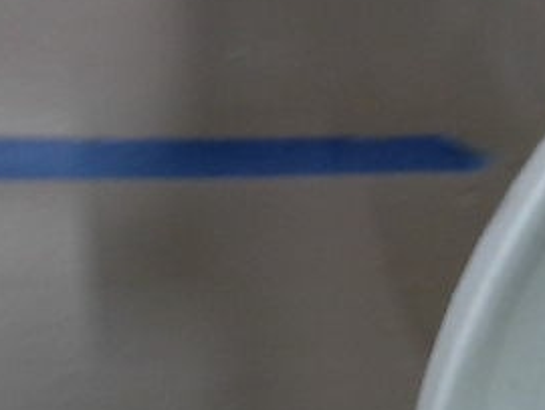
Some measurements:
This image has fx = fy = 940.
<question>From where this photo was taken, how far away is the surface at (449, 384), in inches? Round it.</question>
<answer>6</answer>
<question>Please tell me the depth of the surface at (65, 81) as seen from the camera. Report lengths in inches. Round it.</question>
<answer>9</answer>
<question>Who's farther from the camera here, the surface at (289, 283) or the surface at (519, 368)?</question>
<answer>surface at (289, 283)</answer>
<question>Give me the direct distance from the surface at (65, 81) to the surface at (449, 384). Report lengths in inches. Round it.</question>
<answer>5</answer>
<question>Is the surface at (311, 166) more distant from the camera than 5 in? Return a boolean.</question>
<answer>true</answer>
